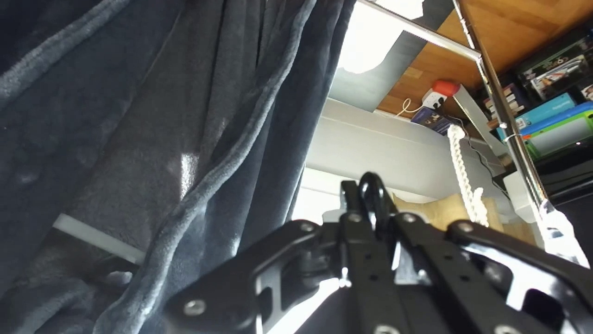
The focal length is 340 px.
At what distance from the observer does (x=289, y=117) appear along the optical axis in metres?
0.45

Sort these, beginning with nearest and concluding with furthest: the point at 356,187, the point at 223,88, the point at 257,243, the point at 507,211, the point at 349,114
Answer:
the point at 257,243, the point at 356,187, the point at 223,88, the point at 507,211, the point at 349,114

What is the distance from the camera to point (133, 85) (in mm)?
311

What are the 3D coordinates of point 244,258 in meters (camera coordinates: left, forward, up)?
(0.016, 0.102, -0.027)

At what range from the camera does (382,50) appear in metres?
1.10

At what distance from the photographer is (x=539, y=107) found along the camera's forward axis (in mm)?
1519

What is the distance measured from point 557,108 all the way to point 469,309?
1.77 m

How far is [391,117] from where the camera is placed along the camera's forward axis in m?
1.96

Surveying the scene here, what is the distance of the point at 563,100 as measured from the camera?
57.28 inches

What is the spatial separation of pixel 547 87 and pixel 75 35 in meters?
1.87

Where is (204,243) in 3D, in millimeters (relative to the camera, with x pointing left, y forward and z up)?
(89, 319, -71)

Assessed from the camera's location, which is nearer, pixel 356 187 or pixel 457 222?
pixel 457 222

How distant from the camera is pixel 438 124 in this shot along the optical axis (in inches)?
78.18

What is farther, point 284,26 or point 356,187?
point 284,26

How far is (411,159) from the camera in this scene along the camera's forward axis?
5.806 ft

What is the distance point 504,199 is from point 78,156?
1806 millimetres

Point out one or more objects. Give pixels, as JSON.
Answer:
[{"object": "black hanger", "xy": [372, 194]}]

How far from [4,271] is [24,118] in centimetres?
9.8
